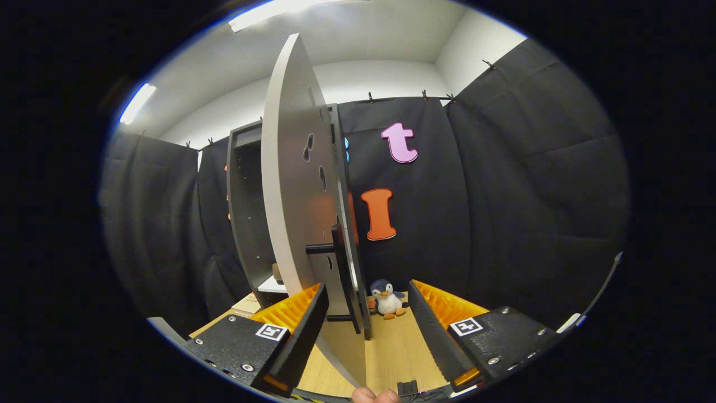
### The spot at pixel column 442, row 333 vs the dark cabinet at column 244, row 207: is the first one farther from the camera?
nope

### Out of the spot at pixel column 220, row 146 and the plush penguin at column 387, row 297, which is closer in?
plush penguin at column 387, row 297

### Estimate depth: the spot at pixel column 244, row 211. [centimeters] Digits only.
52.0

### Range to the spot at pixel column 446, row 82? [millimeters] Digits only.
1223

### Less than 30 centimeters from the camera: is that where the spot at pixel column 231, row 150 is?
nope

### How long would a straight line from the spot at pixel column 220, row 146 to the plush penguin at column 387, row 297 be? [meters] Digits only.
1.574

